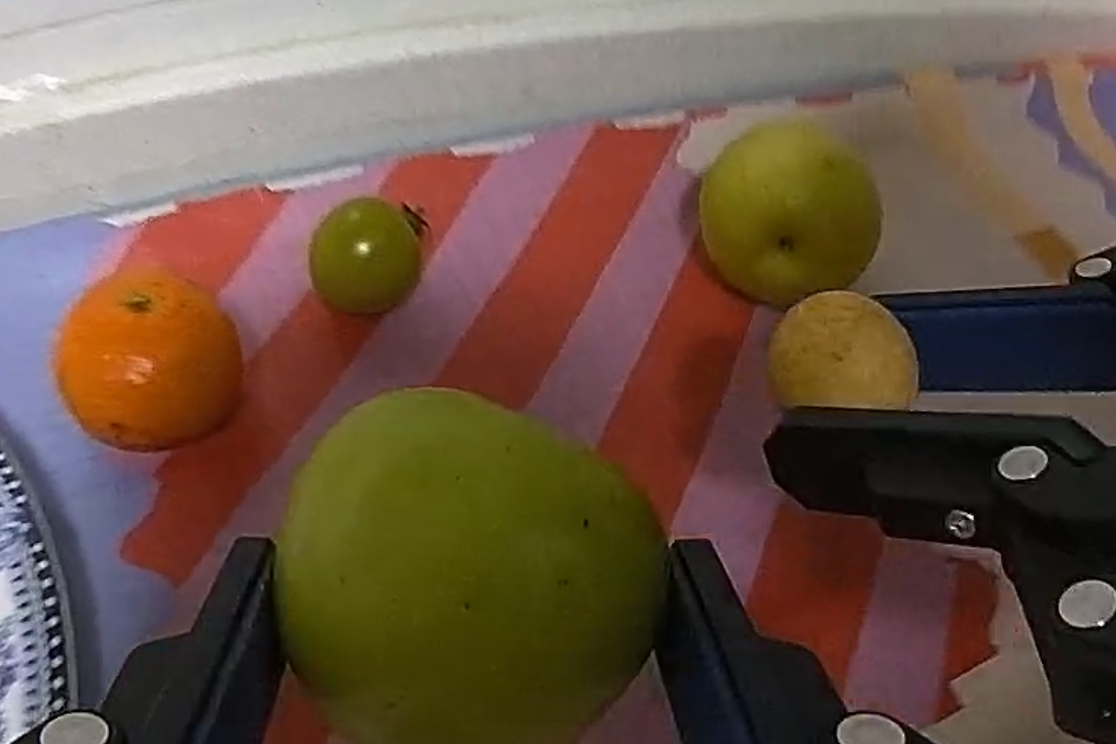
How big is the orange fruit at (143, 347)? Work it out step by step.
Real size ≈ 3.9 cm
Opposite edges: (119, 274), (176, 445)
Size in the image = √((176 − 119)² + (445 − 274)²) = 180 px
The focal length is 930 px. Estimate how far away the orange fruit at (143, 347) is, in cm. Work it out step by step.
Depth = focal length × real size ÷ size in the image = 930 × 3.9 ÷ 180 = 20.1 cm
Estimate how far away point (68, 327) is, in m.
0.189
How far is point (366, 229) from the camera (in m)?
0.224
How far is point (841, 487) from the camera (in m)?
0.139
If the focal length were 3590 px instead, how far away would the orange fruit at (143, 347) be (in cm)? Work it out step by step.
Depth = focal length × real size ÷ size in the image = 3590 × 3.9 ÷ 180 = 77.8 cm
